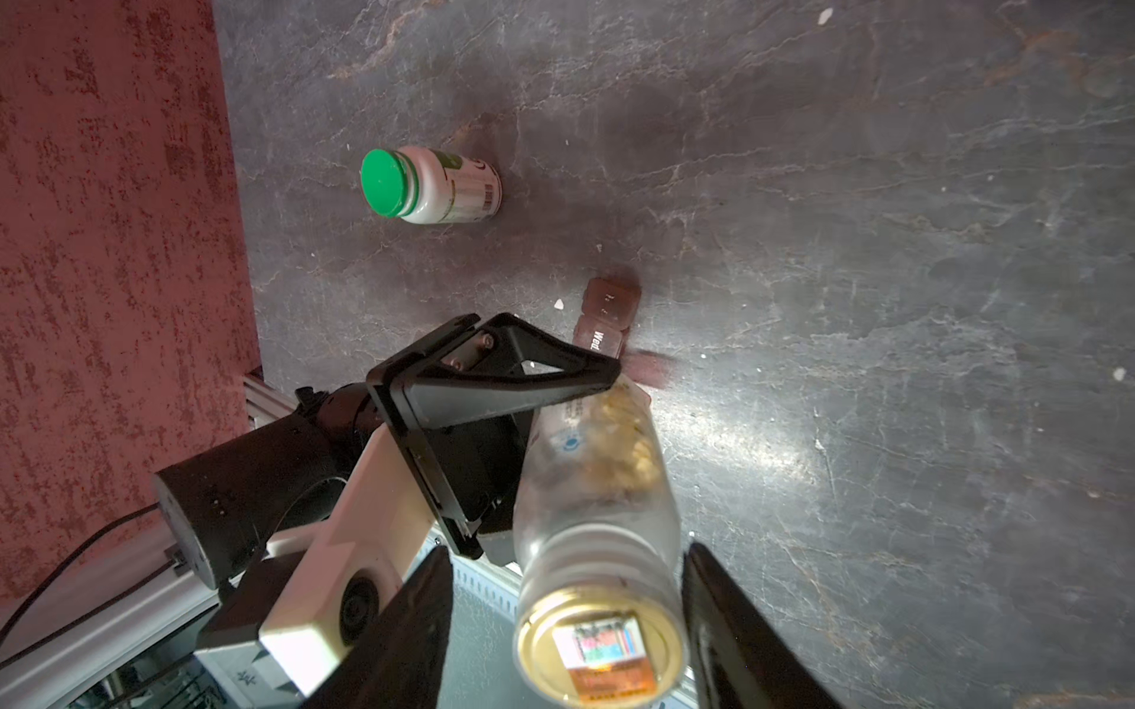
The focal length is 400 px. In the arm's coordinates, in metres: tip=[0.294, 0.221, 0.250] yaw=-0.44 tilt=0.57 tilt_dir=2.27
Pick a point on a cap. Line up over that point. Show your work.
Cap: pixel (599, 641)
Where the gripper would land: (556, 572)
Gap right in the picture ≈ 0.013 m
Gap up in the picture ≈ -0.008 m
Picture right, in the arm's axes = (cos(yaw), sin(yaw)) = (cos(-0.44), sin(-0.44)) = (0.905, -0.426)
Picture up, in the arm's axes = (-sin(yaw), cos(yaw)) = (0.426, 0.905)
Move = gap right · picture right + gap up · picture up = 0.013 · (0.905, -0.426) + (-0.008) · (0.426, 0.905) = (0.008, -0.013) m
New position = tip + move = (0.294, 0.221) + (0.008, -0.013) = (0.302, 0.208) m
Length of the move = √(0.008² + (-0.013)²) = 0.015 m
Lined up before the move (within 0.02 m)? 0.015 < 0.02, so yes
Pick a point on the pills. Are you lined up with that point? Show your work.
Pills: pixel (627, 430)
Where the gripper would land: (556, 572)
Gap right in the picture ≈ -0.002 m
Gap up in the picture ≈ 0.013 m
Picture right, in the arm's axes = (cos(yaw), sin(yaw)) = (cos(-0.44), sin(-0.44)) = (0.905, -0.426)
Picture up, in the arm's axes = (-sin(yaw), cos(yaw)) = (0.426, 0.905)
Move = gap right · picture right + gap up · picture up = -0.002 · (0.905, -0.426) + 0.013 · (0.426, 0.905) = (0.004, 0.013) m
New position = tip + move = (0.294, 0.221) + (0.004, 0.013) = (0.298, 0.234) m
Length of the move = √(0.004² + 0.013²) = 0.014 m
Lined up (within 0.02 m)? 0.014 < 0.02, so yes
